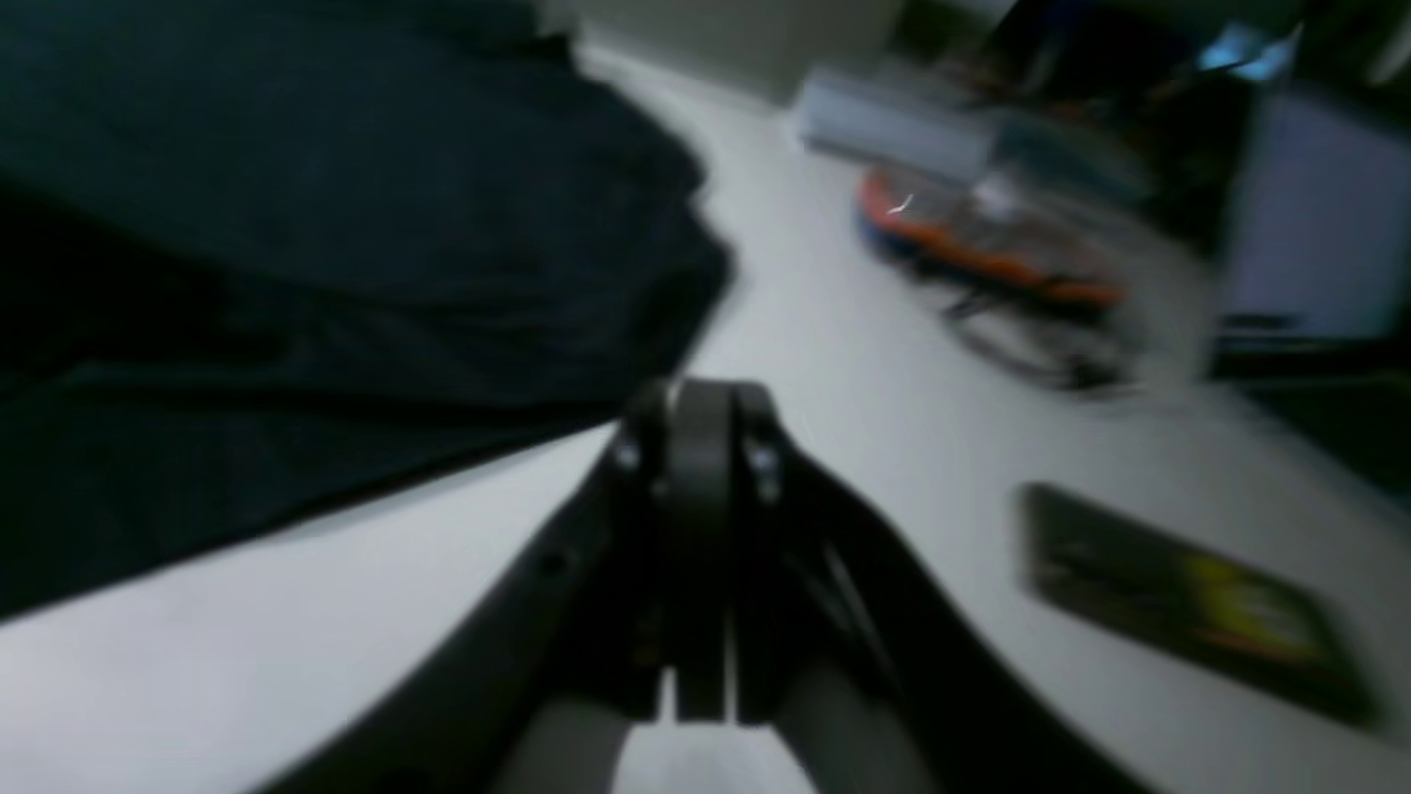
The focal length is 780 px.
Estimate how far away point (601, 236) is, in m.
0.458
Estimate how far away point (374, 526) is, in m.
0.256
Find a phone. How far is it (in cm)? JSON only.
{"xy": [1190, 596], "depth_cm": 34.9}
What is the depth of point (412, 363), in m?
0.315
